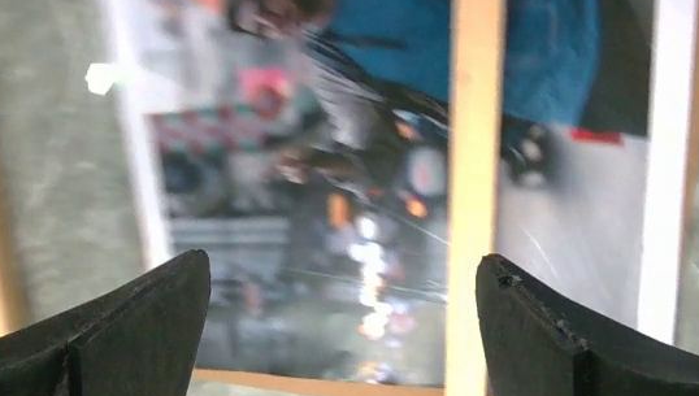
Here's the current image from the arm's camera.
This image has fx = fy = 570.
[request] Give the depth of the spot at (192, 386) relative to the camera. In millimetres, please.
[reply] About 379 mm from the camera.
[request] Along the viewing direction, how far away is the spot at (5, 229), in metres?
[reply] That's 0.382 m.
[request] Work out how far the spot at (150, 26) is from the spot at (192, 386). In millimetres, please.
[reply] Straight line: 230 mm.
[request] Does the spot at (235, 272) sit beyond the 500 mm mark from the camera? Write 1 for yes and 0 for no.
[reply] 0
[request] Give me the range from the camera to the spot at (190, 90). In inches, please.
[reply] I'd say 12.4 in.
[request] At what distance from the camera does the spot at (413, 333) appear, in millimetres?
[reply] Somewhere near 321 mm.
